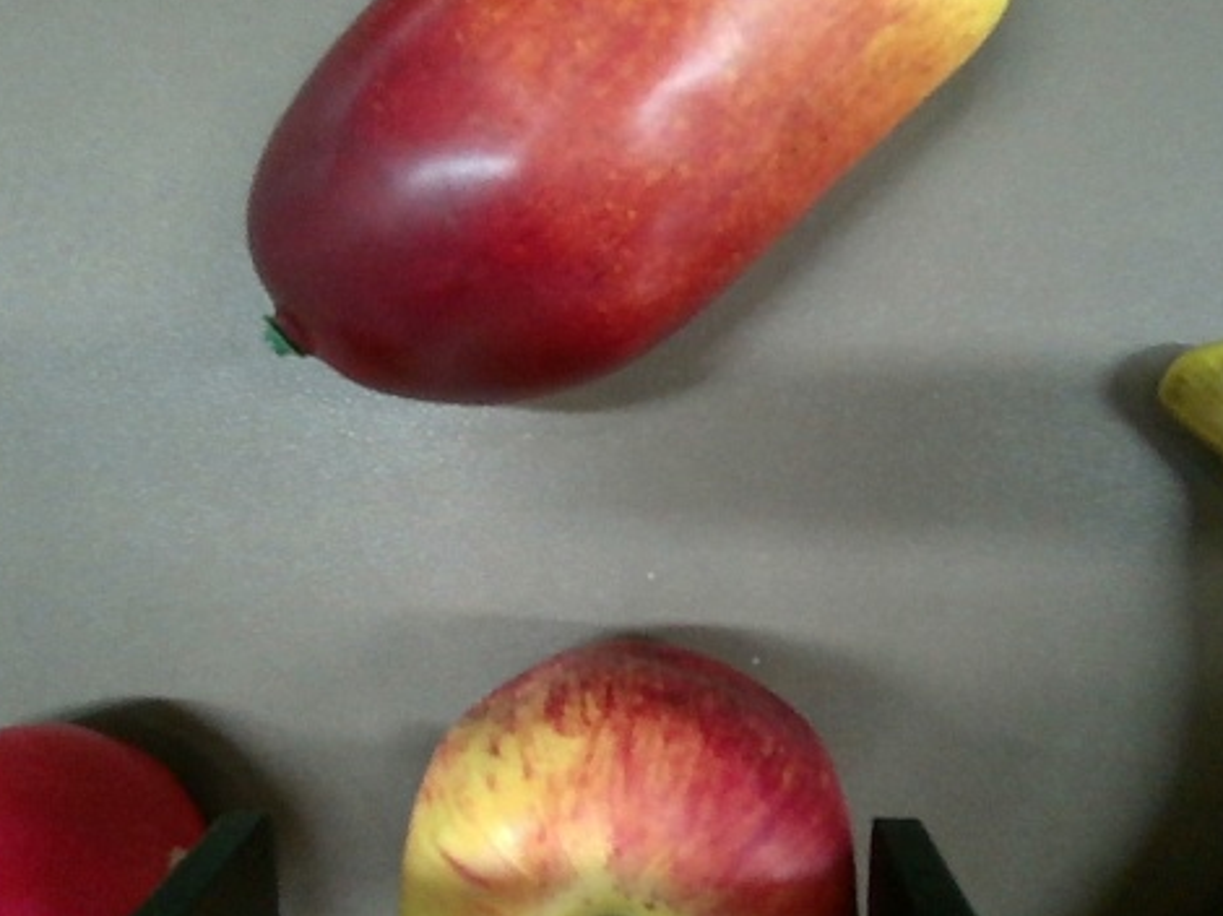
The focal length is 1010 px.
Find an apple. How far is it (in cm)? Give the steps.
Location: (631, 909)
Edge pixels: (404, 871), (854, 871)
Apparent size = 854 - 404 = 450 px
Real size ≈ 6.1 cm
Depth = focal length · real size / apparent size = 1010 · 6.1 / 450 = 13.7 cm
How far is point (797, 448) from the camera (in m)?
0.185
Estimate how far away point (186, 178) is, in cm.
19.3
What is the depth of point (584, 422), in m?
0.189
